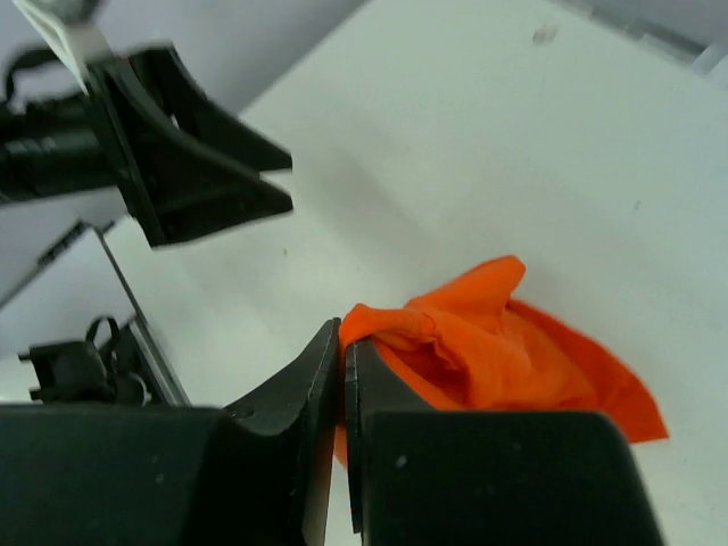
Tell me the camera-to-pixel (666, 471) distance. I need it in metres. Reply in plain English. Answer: It's about 0.385 metres away.
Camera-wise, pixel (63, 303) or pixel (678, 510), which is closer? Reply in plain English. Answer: The nearer one is pixel (678, 510).
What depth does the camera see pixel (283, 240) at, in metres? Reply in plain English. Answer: It's 0.587 metres away.
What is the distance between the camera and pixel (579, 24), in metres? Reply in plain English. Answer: Looks like 0.558 metres.
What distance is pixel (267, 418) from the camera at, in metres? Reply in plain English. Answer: 0.070 metres, roughly.
